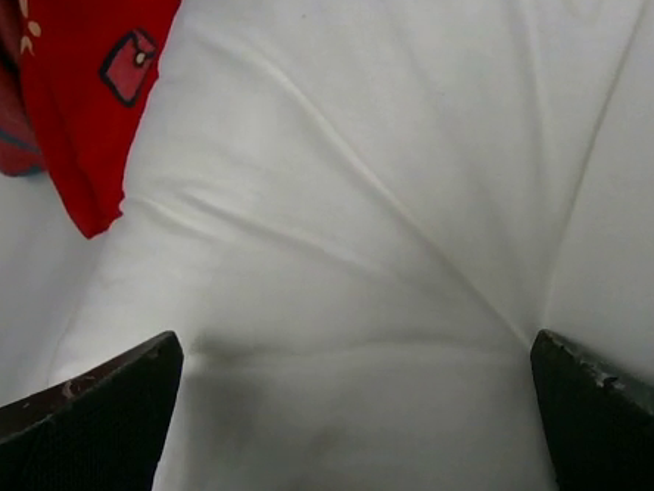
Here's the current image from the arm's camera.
L/R of the pillowcase at (x=93, y=40) w.r.t. gripper = left
the pillowcase at (x=93, y=40) observed depth = 37.9 cm
